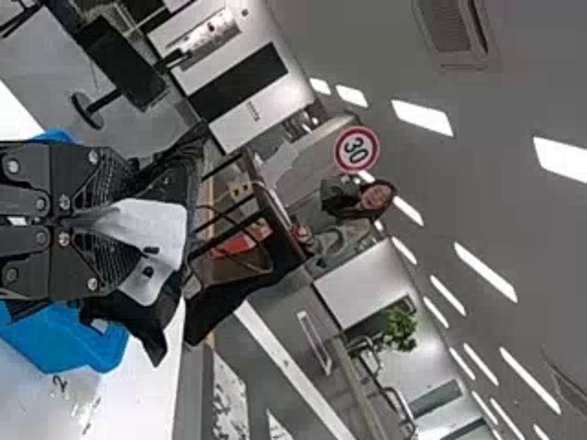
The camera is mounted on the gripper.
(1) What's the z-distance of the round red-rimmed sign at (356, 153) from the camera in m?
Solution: around 3.97 m
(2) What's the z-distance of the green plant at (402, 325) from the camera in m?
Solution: around 7.44 m
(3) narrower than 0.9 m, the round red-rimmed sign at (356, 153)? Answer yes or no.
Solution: yes
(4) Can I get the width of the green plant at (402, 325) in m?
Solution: around 0.54 m
